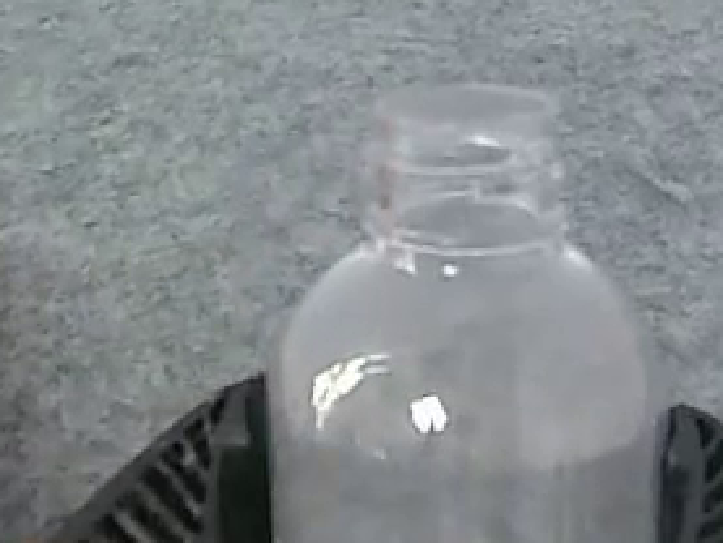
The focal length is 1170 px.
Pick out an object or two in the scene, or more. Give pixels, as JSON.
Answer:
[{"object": "clear bottle", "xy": [460, 358]}]

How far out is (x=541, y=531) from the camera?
12.9 cm

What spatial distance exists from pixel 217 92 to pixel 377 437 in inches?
11.57

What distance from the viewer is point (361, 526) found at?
131 mm

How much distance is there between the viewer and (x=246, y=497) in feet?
0.414

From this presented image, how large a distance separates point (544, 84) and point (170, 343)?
151 mm

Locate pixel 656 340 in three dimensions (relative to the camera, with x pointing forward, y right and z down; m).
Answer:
(0.313, 0.079, 0.019)

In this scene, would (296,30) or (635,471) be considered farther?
(296,30)

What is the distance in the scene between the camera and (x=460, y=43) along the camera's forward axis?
411 mm

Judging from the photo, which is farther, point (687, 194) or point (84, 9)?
point (84, 9)

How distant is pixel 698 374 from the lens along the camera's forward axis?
11.96 inches

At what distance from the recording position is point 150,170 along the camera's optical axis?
382 mm

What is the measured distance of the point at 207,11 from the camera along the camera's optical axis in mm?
440

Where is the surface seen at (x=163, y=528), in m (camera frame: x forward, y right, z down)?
(0.111, -0.018, 0.023)

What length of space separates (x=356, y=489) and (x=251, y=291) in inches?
8.49

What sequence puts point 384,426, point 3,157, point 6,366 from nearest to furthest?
point 384,426, point 6,366, point 3,157

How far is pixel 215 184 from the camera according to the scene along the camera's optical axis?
0.375 meters

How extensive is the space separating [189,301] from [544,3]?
0.175 metres
